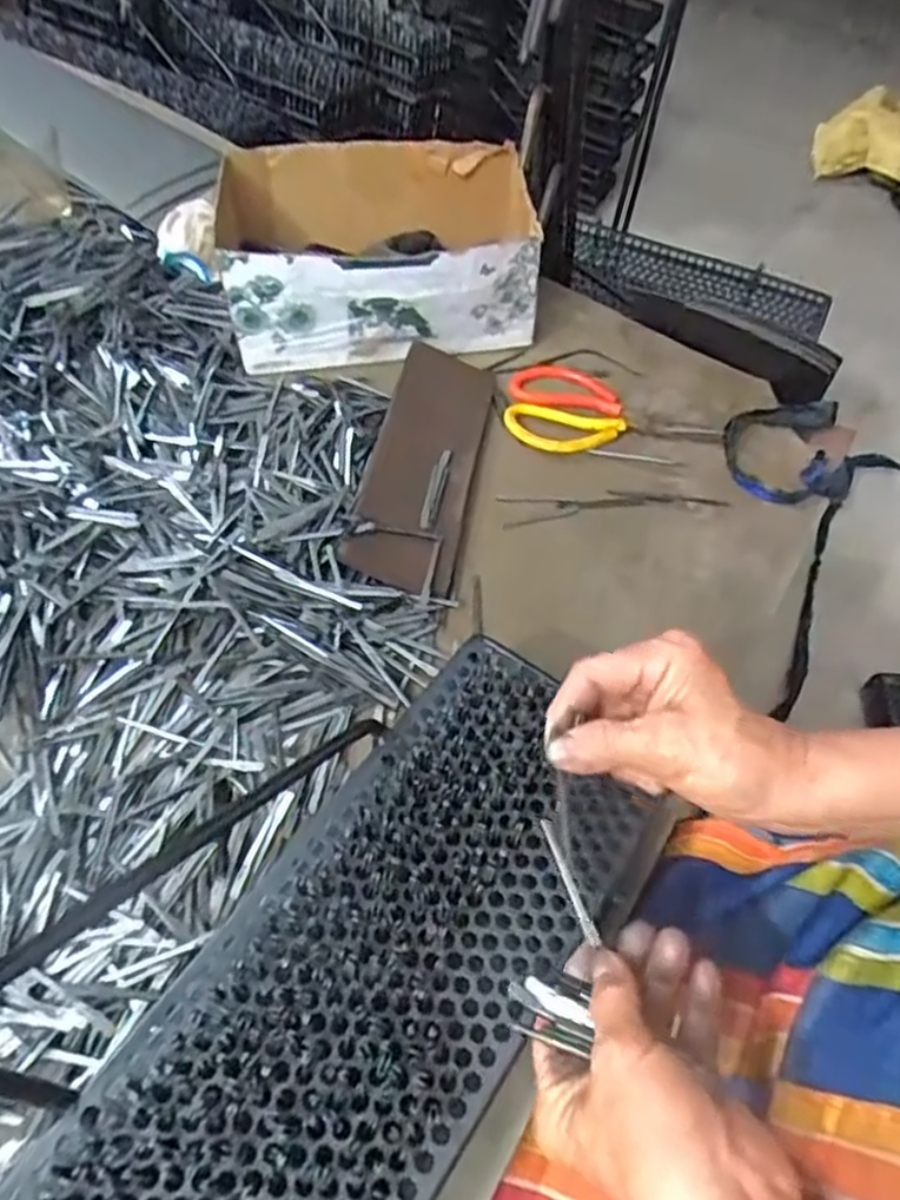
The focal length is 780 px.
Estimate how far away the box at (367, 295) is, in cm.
74.1
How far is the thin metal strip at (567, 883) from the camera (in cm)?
36.8
